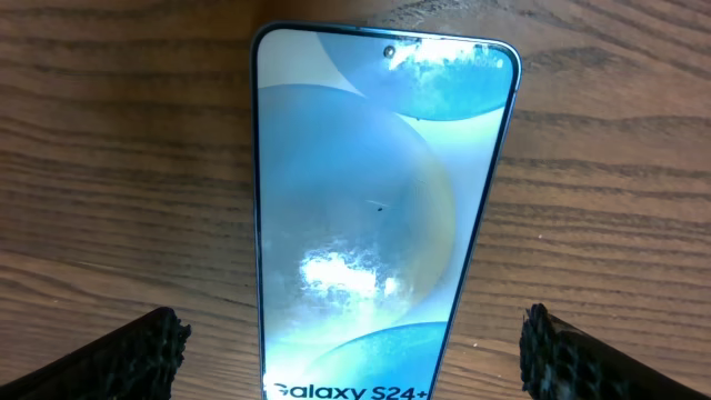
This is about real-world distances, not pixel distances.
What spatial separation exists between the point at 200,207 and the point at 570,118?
127 mm

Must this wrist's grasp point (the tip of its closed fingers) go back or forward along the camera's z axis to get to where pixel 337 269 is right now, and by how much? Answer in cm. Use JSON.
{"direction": "forward", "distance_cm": 3.2}

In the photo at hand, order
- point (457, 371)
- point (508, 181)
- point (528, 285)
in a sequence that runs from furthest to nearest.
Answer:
point (457, 371), point (528, 285), point (508, 181)

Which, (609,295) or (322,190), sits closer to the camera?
(322,190)

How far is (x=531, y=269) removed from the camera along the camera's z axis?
5.59 inches

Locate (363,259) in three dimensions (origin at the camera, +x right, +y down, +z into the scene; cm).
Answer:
(0.2, 2.0, 12.5)

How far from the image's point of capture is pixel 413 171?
11.1cm

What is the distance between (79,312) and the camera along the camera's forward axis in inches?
5.56

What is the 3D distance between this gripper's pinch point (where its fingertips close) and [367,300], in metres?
0.039

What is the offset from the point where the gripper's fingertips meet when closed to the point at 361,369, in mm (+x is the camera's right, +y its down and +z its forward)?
(3, 37, 55)

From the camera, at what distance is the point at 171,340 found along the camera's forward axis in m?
0.092

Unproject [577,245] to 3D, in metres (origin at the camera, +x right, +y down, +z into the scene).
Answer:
(0.085, 0.017, 0.138)

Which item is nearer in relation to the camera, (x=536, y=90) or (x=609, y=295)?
(x=536, y=90)

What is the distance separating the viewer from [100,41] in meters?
0.100

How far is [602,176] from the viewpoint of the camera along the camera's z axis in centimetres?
12.6

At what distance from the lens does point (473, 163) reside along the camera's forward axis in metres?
0.111

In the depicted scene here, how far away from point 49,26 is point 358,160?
9.3 centimetres

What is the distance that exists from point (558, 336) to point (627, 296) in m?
0.098

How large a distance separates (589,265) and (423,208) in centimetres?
7.9

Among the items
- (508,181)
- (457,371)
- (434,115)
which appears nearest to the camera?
(434,115)

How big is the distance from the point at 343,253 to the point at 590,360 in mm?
75

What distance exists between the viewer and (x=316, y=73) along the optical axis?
97mm

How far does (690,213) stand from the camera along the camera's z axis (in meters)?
0.134

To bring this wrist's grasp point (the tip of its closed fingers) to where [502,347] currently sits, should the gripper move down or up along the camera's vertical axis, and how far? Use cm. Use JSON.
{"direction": "down", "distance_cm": 3.2}

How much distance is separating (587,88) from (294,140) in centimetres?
9.2

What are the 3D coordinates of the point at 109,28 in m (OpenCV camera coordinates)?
(-0.069, -0.048, 0.099)

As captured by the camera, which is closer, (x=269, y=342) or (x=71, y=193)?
(x=71, y=193)
